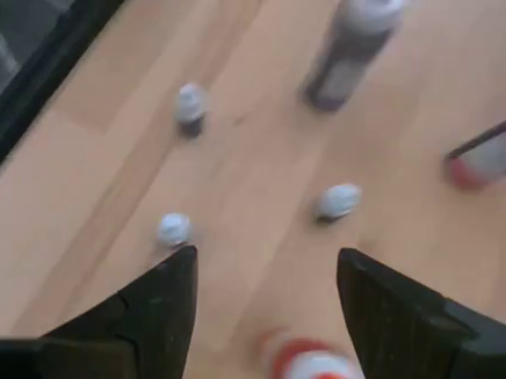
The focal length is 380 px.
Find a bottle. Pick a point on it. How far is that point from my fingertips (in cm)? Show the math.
Where the fingertips would meet: at (270, 271), depth ≈ 10.9 cm
Bottle: at (355, 27), depth ≈ 19.9 cm
Ahead = object depth − fingertip depth = 19.9 − 10.9 = 9.0 cm
Right of the fingertips ≈ 5.4 cm
Down from the fingertips ≈ -11.5 cm
Distance = √(ahead² + right² + down²) = √(9.0² + 5.4² + (-11.5)²) = 15.6 cm
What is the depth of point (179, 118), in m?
0.253
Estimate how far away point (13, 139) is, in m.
0.251
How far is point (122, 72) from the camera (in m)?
0.269
